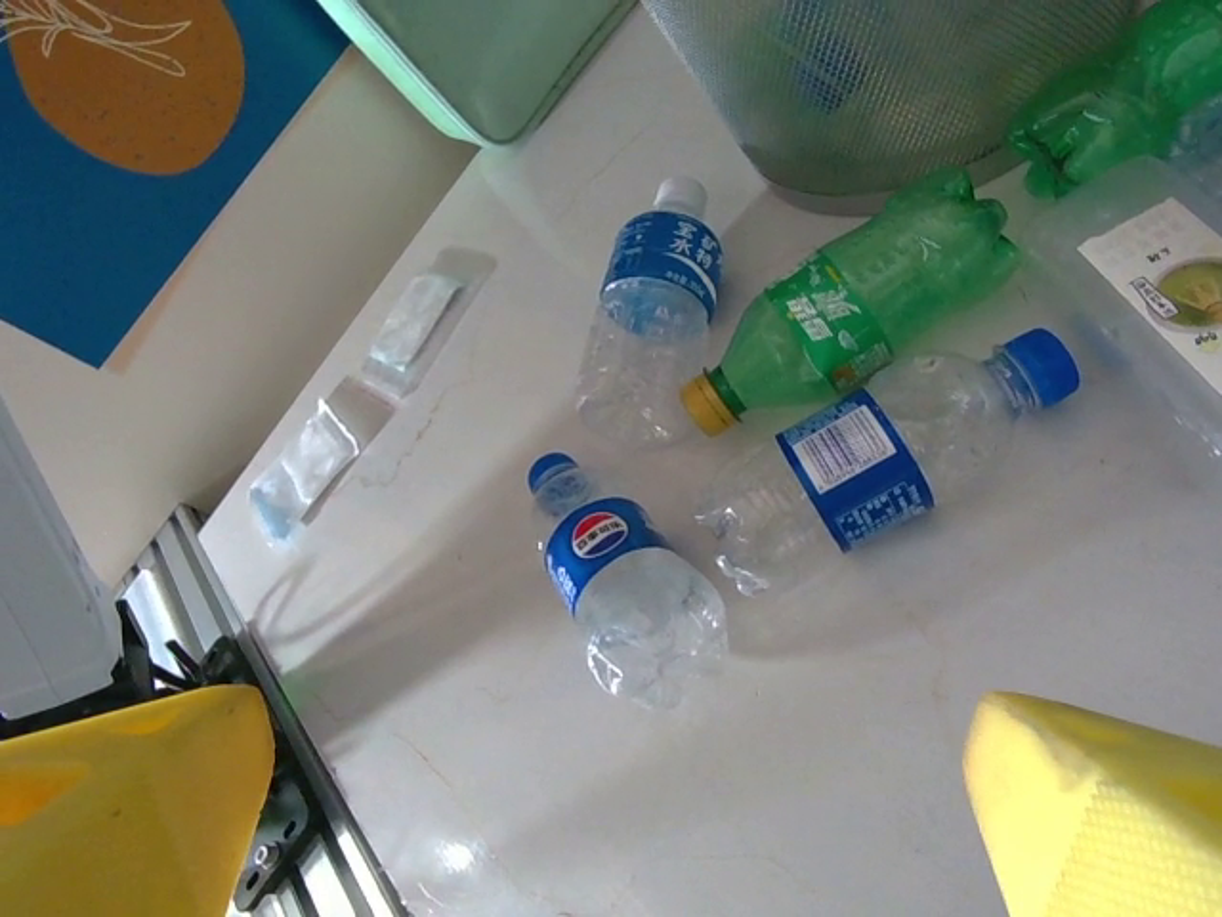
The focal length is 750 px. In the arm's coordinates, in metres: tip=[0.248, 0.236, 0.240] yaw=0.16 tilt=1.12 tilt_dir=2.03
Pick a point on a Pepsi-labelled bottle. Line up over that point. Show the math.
Pepsi-labelled bottle: pixel (632, 583)
Going straight down, the gripper lands at: (962, 860)
Offset right in the picture ≈ -0.099 m
Offset up in the picture ≈ 0.105 m
Picture right, in the arm's axes = (cos(yaw), sin(yaw)) = (cos(0.16), sin(0.16)) = (0.987, 0.159)
Picture up, in the arm's axes = (-sin(yaw), cos(yaw)) = (-0.159, 0.987)
Move = offset right × picture right + offset up × picture up = -0.099 × (0.987, 0.159) + 0.105 × (-0.159, 0.987) = (-0.114, 0.088) m
Goal = tip + move = (0.248, 0.236) + (-0.114, 0.088) = (0.134, 0.324) m
Distance to move = √((-0.114)² + 0.088²) = 0.144 m
Already lined up (within 0.02 m)? 0.144 ≥ 0.02, so no
